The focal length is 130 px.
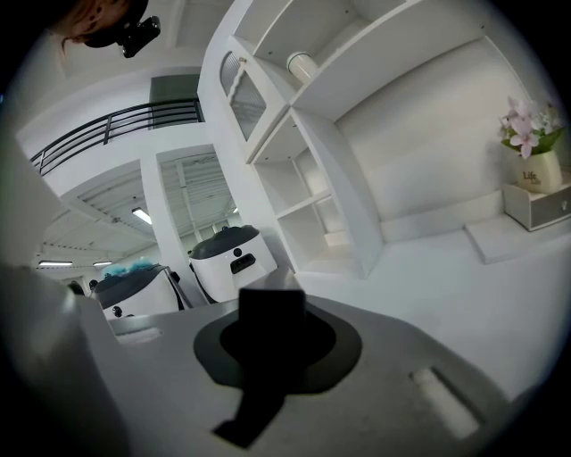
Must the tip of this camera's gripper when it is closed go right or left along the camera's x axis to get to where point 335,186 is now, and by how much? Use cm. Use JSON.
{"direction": "right", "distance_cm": 13.2}

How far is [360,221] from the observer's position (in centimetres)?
34.3

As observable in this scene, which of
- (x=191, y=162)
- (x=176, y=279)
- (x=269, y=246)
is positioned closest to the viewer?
(x=176, y=279)

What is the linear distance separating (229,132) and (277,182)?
1.016 meters

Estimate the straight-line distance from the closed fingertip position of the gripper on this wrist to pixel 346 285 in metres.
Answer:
0.302

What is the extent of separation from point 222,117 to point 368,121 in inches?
55.75

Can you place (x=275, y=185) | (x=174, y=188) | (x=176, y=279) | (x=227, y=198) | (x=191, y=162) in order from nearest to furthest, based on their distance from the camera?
(x=275, y=185), (x=176, y=279), (x=191, y=162), (x=174, y=188), (x=227, y=198)

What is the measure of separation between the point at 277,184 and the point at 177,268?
1332 millimetres

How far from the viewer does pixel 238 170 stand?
3.919ft

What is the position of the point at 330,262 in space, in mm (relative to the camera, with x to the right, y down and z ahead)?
(172, 134, 470)

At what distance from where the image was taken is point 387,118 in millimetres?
298

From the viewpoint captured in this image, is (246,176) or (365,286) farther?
(246,176)

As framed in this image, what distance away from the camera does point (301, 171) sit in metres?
0.642

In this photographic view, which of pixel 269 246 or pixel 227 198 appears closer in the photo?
pixel 269 246

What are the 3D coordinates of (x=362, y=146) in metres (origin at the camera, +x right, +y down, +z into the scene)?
(0.285, -0.286, 0.403)

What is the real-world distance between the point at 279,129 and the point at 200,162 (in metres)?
2.403

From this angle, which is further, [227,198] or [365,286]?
[227,198]

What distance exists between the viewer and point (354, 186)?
369 millimetres

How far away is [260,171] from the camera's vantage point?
509 millimetres

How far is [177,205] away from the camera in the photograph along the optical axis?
288.8 cm

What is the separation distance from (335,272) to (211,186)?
11.466 feet

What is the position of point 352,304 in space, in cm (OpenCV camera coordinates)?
(15.2, 17.2, 25.2)

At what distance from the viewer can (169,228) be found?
1154mm

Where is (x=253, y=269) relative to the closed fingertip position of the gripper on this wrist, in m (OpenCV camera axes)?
(-0.177, 0.213, 0.698)

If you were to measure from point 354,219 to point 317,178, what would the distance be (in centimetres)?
34.5

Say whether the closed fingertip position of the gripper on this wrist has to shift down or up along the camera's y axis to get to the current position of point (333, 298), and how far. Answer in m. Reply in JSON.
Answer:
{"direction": "down", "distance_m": 0.128}

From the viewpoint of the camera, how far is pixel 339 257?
0.479 m
